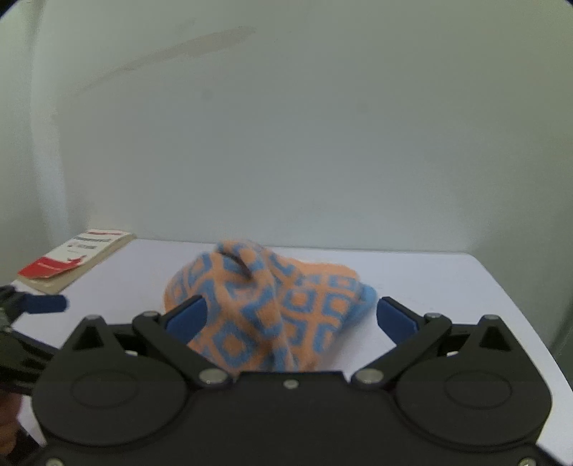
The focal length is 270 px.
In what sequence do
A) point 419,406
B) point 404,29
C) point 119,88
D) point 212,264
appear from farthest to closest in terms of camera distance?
1. point 119,88
2. point 404,29
3. point 212,264
4. point 419,406

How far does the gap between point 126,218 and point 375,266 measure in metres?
0.580

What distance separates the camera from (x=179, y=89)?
44.8 centimetres

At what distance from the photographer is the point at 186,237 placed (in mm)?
555

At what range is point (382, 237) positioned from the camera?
0.483m

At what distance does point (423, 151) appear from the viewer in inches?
16.24

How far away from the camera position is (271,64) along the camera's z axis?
0.406m

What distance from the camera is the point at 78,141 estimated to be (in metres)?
0.525

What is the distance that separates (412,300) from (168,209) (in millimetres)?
511

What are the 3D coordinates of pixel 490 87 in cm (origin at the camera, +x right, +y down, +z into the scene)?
(38.6, -30.3, 33.6)

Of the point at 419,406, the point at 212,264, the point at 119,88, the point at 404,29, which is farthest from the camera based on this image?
the point at 119,88

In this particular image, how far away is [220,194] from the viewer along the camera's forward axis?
510 mm

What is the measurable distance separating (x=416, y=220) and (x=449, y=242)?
3.53 inches

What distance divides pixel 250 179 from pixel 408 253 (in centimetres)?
33.9

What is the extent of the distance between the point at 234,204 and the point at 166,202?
0.548 feet

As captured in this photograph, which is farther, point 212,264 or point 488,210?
point 488,210

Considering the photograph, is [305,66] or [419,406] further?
[305,66]

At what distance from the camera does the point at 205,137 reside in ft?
1.563

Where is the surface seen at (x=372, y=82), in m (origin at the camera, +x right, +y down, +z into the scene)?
(0.142, -0.281, 0.388)

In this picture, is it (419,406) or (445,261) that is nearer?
(419,406)

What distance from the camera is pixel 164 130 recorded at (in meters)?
0.484

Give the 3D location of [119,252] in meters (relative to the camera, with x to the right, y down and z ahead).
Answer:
(-0.390, 0.021, 0.506)

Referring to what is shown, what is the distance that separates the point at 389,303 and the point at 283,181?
39.3 centimetres
